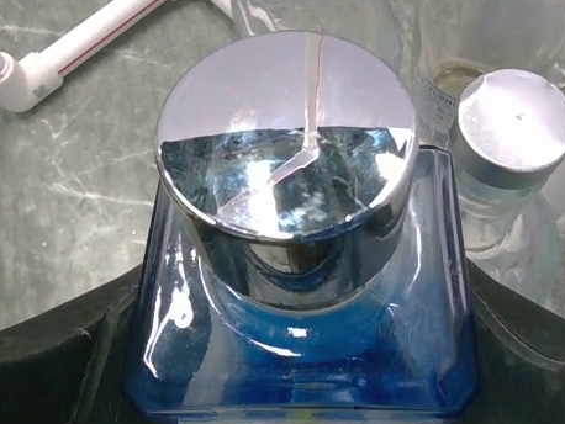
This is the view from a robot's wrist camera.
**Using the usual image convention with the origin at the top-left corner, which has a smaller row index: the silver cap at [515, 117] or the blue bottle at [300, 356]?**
the silver cap

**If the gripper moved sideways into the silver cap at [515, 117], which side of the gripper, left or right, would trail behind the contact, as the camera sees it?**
left

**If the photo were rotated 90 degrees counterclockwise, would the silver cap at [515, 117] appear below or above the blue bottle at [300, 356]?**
above

